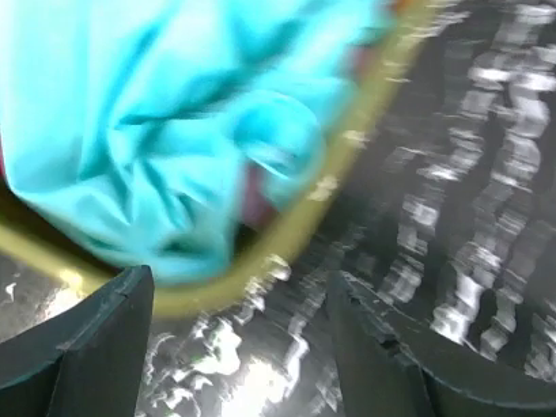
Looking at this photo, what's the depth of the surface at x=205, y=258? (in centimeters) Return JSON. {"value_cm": 26.0}
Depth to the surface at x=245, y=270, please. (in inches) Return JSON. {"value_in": 9.5}
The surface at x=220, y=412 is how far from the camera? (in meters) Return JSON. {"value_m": 0.392}
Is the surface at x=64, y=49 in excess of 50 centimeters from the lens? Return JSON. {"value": false}
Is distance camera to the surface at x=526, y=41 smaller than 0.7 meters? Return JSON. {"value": true}
